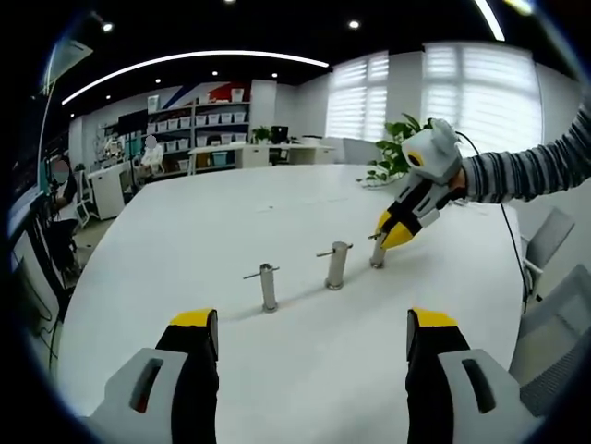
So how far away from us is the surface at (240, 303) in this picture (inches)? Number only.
8.6
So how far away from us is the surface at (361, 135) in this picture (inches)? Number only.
127.6
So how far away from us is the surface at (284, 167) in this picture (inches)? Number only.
41.0
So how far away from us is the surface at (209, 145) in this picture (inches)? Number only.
160.9
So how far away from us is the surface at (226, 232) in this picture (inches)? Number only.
14.7
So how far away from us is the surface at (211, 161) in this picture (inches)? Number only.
160.0
